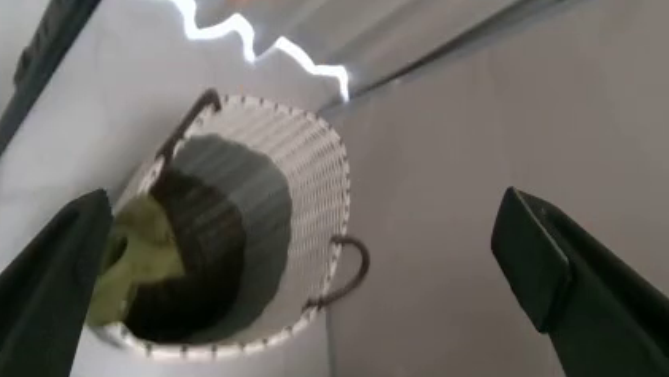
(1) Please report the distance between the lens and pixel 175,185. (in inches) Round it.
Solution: 41 inches
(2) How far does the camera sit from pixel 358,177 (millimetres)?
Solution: 1418 millimetres
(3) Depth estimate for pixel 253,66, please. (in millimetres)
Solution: 1463 millimetres
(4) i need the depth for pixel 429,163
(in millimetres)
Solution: 1296 millimetres
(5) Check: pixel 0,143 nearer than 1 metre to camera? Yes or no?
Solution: yes
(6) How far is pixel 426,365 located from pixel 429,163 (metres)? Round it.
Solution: 0.48 metres
